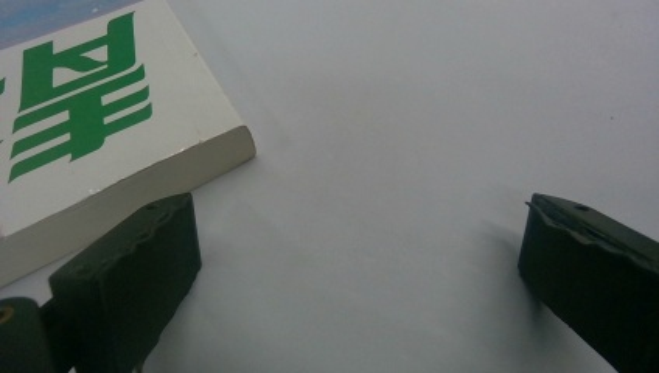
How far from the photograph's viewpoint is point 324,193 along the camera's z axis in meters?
0.106

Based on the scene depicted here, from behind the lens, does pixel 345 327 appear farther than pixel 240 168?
No

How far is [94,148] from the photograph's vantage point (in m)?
0.093

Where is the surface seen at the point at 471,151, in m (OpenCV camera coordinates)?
(0.048, -0.012, 0.113)

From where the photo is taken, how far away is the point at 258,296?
9.2cm

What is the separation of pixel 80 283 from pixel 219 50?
0.354 feet

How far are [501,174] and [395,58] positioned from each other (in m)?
0.061

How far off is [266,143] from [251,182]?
15mm

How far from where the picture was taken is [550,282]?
0.073 meters

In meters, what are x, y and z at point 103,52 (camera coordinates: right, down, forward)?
(-0.075, -0.045, 0.112)

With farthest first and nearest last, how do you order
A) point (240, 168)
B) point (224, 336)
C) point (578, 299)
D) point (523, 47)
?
point (523, 47)
point (240, 168)
point (224, 336)
point (578, 299)

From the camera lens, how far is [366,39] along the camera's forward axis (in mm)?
138

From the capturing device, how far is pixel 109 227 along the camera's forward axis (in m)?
0.095

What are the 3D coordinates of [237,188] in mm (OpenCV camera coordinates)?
(-29, 1, 107)

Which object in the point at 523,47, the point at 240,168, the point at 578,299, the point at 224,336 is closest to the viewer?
the point at 578,299

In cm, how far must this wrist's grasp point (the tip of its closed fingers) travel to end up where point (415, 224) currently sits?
2.1

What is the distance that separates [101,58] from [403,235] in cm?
11.3

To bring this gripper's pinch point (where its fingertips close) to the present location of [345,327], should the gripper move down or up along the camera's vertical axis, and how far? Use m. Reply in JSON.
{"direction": "down", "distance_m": 0.030}

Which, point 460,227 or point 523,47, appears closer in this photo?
point 460,227

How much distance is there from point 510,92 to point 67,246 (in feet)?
0.502

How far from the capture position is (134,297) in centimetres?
6.2

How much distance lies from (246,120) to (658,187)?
13.6cm

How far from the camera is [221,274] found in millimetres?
94

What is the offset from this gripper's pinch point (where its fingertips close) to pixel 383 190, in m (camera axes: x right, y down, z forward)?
(0.008, -0.005, -0.006)

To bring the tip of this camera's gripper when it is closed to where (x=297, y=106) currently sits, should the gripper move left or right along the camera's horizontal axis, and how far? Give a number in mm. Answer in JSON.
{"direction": "left", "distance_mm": 20}

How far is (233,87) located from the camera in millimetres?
126
